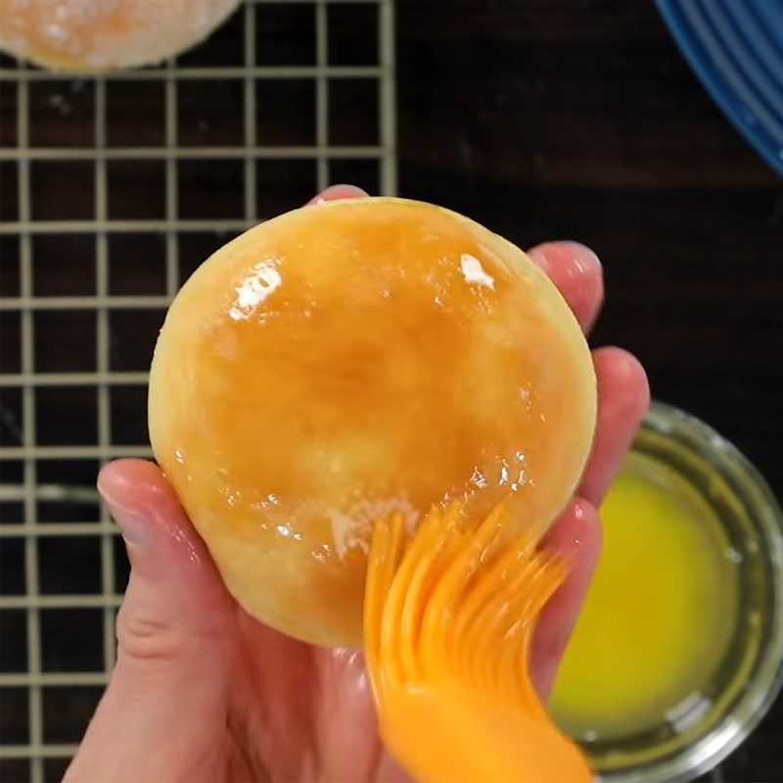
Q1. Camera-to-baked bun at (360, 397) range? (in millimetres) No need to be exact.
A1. 305 mm

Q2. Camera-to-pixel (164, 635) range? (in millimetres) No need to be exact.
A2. 349 mm

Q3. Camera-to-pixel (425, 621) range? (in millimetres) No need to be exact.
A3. 301 mm

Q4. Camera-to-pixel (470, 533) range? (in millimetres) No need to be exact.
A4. 306 mm

